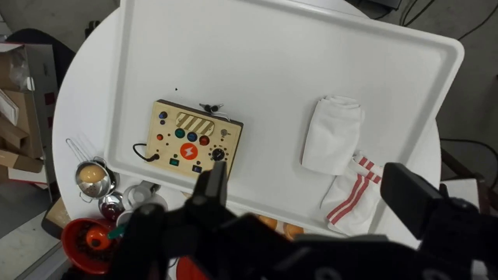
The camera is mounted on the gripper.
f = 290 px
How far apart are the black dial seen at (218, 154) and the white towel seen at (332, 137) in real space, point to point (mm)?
239 mm

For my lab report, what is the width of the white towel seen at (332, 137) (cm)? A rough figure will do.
10 cm

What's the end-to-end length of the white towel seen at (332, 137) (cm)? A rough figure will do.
16 cm

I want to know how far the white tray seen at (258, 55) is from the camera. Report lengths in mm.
579 mm

